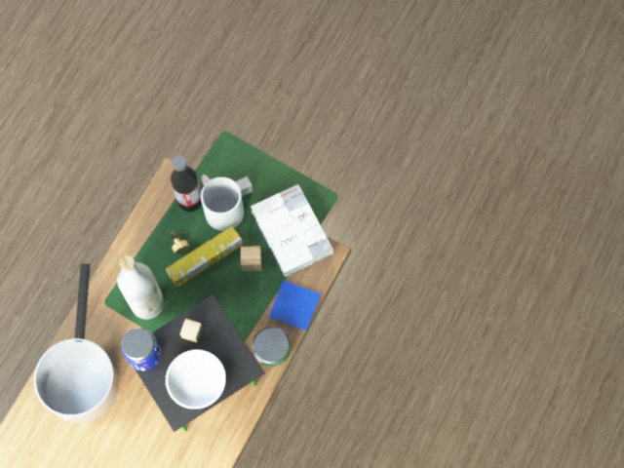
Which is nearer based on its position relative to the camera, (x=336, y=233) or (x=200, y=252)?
(x=200, y=252)

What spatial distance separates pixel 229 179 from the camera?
2.53 metres

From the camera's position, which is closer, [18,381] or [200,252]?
[200,252]

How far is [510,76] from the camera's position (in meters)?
3.79

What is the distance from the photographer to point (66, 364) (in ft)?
8.18

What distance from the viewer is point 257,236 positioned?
259.9 centimetres

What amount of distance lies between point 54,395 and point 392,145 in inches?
64.16

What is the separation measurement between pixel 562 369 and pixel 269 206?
1.32 m

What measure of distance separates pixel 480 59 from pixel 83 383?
1.96 metres

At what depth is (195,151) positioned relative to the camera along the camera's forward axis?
3.70 meters

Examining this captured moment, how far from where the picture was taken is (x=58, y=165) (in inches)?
144.90

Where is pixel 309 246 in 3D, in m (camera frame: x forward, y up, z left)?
(2.555, -0.028, 0.006)

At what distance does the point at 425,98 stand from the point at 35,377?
72.85 inches

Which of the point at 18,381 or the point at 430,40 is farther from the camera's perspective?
the point at 430,40

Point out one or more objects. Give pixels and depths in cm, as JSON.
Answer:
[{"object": "jar", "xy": [140, 349], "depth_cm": 225.8}, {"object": "block", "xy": [191, 331], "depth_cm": 233.4}]

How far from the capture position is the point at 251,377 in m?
2.34

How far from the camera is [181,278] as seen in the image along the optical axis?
252.3 centimetres

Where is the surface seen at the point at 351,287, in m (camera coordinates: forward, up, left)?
(3.539, -0.170, -0.126)
